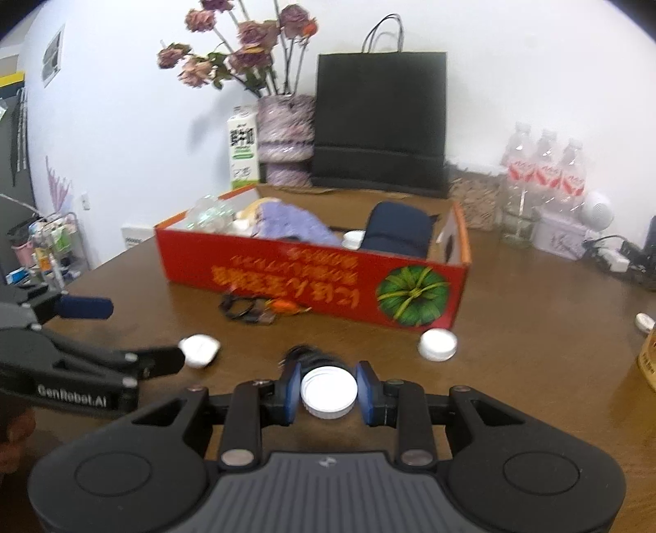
Input: How much is the distance from the white cap at (328, 392) to point (422, 295)?
(A) 30.9 centimetres
(B) 14.1 centimetres
(C) 68.0 centimetres
Output: B
Input: How much is the distance from point (405, 308) to point (106, 402)?
(A) 22.5 centimetres
(B) 33.5 centimetres
Output: A
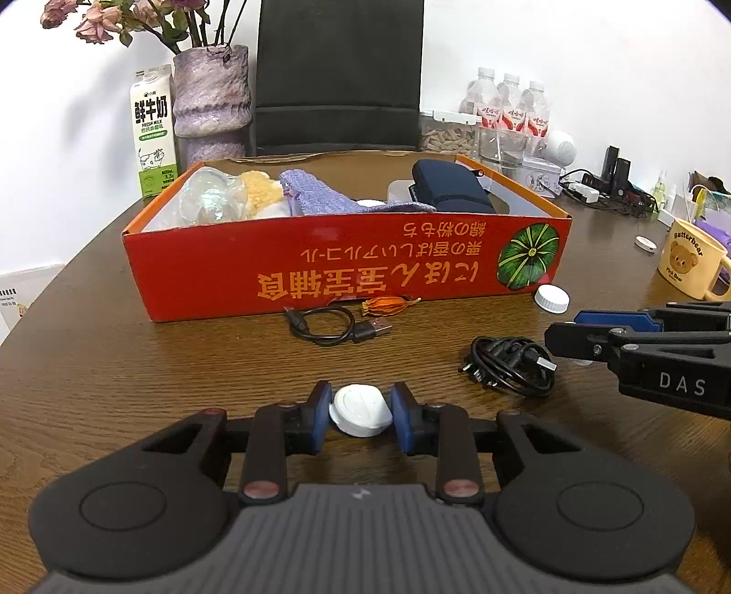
Input: How much is the distance from the white flat cap at (361, 410) to point (197, 396)?
(A) 9.5 centimetres
(B) 16.1 centimetres
Output: A
Input: How much is the distance from the wooden table at (137, 375) to the purple cloth at (320, 197)?
(A) 41.2 centimetres
(B) 9.6 centimetres
(C) 19.9 centimetres
(D) 85.5 centimetres
Output: C
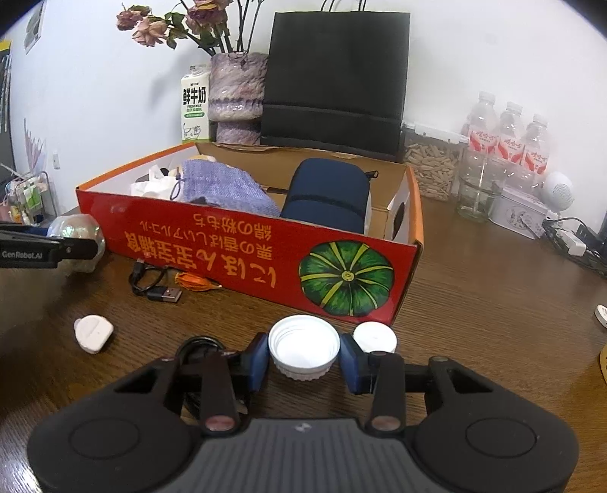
Input: How much is the distance from the white cap at (303, 349) to the dark blue case at (328, 197)?
(A) 13.6 centimetres
(B) 7.6 centimetres
(C) 44.2 centimetres
(D) 24.5 centimetres
Output: A
Input: How much is the distance from point (77, 306) to point (302, 95)?
(A) 19.9 centimetres
(B) 47.3 centimetres
(C) 30.7 centimetres
(D) 12.9 centimetres
Output: B
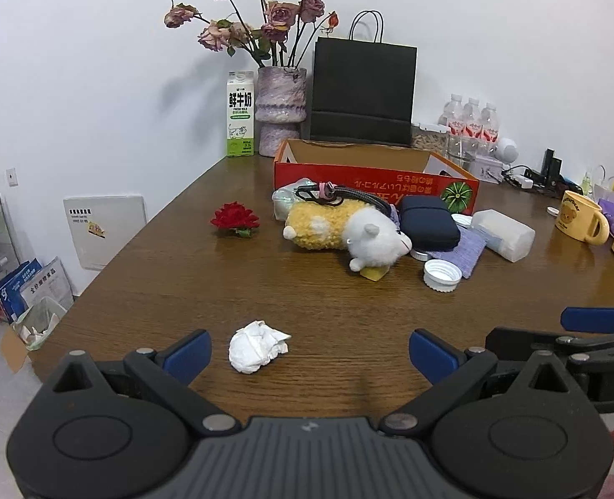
Input: How much is the distance from point (43, 232) to the tissue wad at (258, 346)?
(A) 151.5 centimetres
(B) 24.4 centimetres
(C) 82.4 centimetres
(D) 44.8 centimetres
Output: A
Input: How much is the distance from point (450, 263) to the table at (339, 310)?
(A) 9.9 centimetres
(B) 14.2 centimetres
(C) 20.5 centimetres
Output: B
